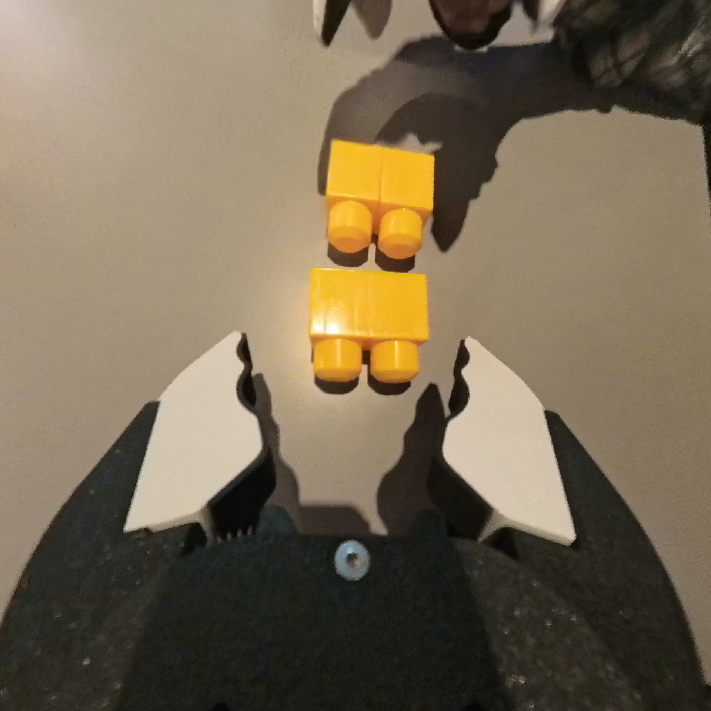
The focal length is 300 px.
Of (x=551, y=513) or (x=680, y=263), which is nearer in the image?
(x=551, y=513)

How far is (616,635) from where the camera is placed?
0.149 ft

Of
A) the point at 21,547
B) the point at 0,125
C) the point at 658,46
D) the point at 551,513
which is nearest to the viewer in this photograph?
the point at 551,513

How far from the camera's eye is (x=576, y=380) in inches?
7.66

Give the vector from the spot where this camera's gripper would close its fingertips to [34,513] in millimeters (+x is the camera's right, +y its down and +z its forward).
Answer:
(-162, 90, 8)

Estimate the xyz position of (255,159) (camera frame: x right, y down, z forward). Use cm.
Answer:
(-7.0, -13.6, 20.7)

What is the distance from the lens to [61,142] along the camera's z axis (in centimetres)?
19.6

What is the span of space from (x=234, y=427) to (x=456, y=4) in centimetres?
26.1

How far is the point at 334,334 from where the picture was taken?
15.4 centimetres

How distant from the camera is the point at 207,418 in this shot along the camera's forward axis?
80 mm

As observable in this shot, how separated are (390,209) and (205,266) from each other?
120mm

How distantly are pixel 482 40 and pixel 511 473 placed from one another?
0.279 m

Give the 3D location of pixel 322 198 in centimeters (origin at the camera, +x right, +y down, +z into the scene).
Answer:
(-2.3, -10.8, 20.6)

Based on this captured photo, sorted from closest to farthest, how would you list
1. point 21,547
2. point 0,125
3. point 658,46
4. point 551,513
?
1. point 551,513
2. point 21,547
3. point 0,125
4. point 658,46

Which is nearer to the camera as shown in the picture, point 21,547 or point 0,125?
point 21,547

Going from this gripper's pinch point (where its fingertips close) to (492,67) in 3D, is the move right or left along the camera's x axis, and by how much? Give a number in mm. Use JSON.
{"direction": "right", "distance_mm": 114}

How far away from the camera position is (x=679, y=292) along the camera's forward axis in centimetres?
21.6

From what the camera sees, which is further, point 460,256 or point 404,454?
point 460,256

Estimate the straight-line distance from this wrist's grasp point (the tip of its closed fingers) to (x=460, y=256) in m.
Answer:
0.113

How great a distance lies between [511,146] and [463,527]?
275 mm

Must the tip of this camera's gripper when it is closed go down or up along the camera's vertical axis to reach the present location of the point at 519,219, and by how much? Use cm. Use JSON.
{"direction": "up", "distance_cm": 8.9}

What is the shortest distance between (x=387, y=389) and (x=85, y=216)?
0.217 m

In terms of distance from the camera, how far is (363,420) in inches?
6.96

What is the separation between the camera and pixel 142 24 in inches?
8.72

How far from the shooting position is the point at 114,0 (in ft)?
0.734

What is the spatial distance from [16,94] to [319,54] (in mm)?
210

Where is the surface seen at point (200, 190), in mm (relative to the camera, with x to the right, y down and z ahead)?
(-103, -109, 198)
